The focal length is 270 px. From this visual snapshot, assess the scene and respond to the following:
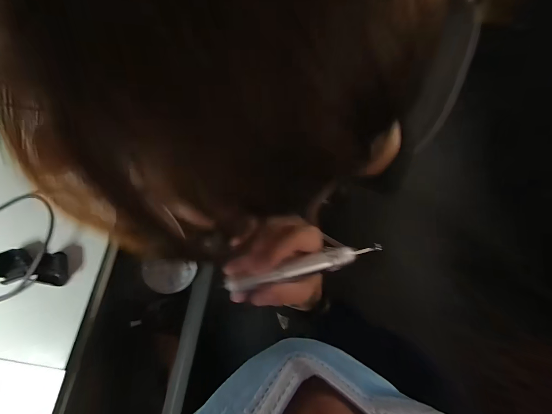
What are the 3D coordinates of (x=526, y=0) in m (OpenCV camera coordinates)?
(1.149, -0.945, 1.240)

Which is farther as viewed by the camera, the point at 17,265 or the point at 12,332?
the point at 12,332

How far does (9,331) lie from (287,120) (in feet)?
1.44

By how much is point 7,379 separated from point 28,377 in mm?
22

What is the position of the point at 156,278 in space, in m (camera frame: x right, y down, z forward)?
(-0.187, 0.111, 0.424)

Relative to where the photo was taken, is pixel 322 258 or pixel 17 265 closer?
pixel 322 258

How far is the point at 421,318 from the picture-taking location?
1.05 metres

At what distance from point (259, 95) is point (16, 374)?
461mm

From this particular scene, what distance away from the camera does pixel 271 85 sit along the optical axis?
29.6cm

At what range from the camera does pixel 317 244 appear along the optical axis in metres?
0.24

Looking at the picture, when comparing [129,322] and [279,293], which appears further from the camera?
[129,322]

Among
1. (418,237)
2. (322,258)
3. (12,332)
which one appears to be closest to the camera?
(322,258)

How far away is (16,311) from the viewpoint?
1.151 feet

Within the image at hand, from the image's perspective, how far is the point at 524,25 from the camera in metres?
1.21

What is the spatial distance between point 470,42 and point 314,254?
1.697 feet

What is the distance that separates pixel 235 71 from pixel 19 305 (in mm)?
403

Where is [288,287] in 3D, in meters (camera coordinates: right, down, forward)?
(0.010, 0.065, 0.216)

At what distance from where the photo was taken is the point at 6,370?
1.107 ft

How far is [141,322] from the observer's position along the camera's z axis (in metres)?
0.41

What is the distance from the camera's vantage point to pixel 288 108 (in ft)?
1.01

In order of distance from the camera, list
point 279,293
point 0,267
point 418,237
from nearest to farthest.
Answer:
1. point 279,293
2. point 0,267
3. point 418,237

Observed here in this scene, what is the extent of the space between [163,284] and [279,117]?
0.31m

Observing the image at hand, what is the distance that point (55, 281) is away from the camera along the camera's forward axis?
310mm
